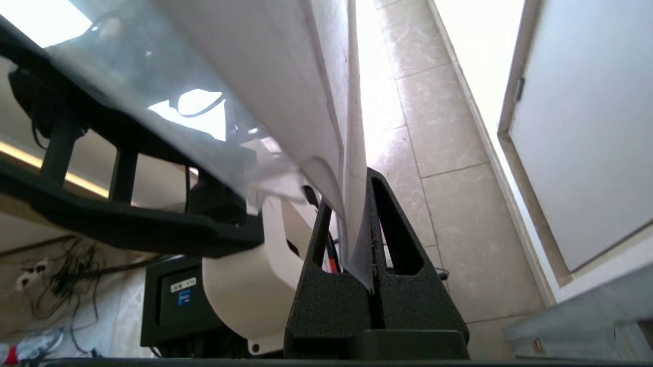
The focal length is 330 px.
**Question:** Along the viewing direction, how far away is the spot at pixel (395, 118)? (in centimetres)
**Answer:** 158.4 centimetres.

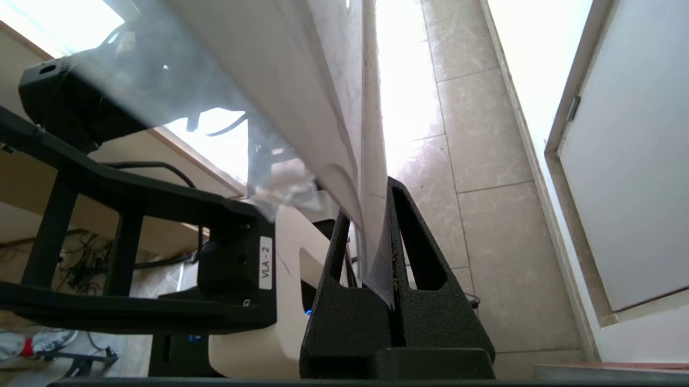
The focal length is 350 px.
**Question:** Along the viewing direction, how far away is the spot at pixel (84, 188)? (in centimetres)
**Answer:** 20.6 centimetres.

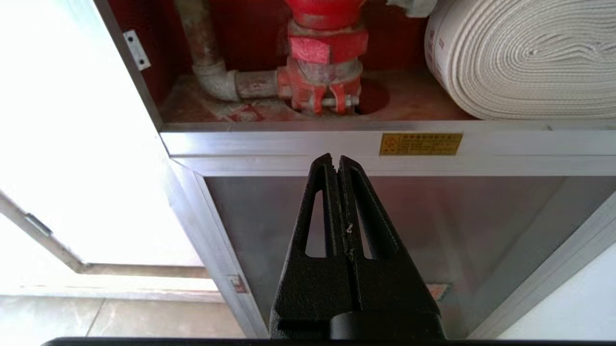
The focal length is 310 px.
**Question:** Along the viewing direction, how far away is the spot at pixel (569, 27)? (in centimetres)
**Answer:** 28.8 centimetres.

